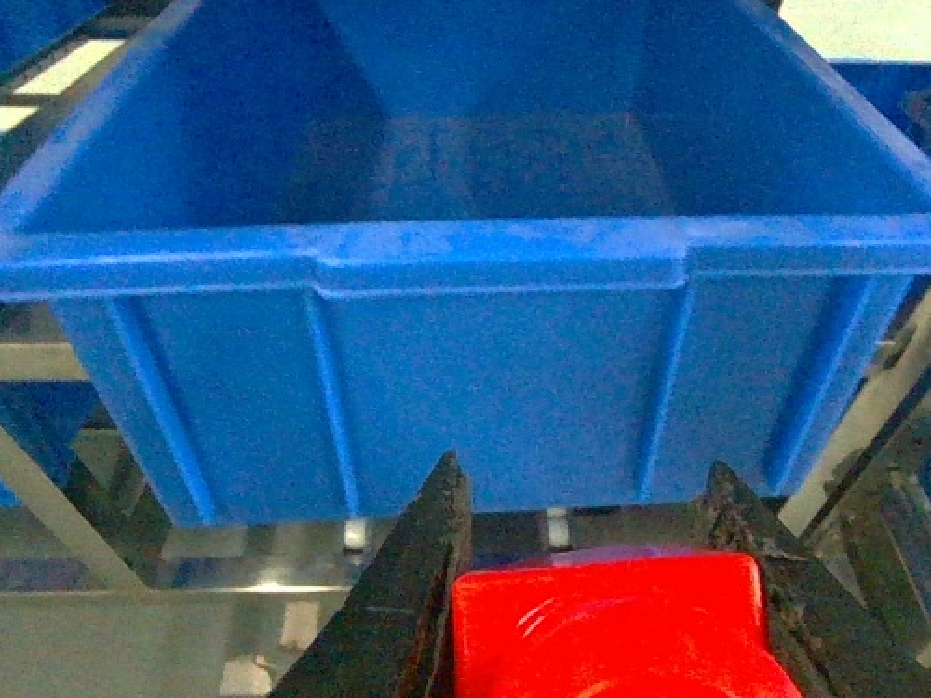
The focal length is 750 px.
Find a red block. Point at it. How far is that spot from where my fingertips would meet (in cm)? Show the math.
Where the fingertips would meet: pixel (581, 481), depth ~ 10.1 cm
Red block: pixel (606, 644), depth ~ 6.8 cm
Forward = object depth - fingertip depth = 6.8 - 10.1 = -3.3 cm
Right of the fingertips ~ -0.1 cm
Down from the fingertips ~ 0.7 cm
Distance = sqrt(forward**2 + right**2 + down**2) = sqrt((-3.3)**2 + (-0.1)**2 + 0.7**2) = 3.4 cm
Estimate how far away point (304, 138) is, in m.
0.651
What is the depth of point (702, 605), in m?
0.074
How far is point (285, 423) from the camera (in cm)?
29.9
